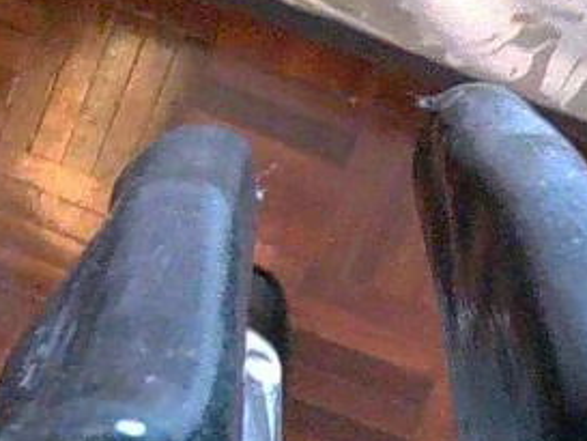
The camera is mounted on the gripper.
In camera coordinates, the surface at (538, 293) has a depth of 64 mm.
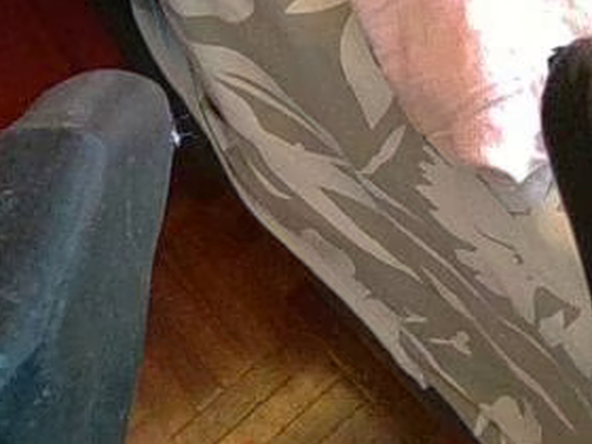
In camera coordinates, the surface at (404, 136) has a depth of 272 mm.
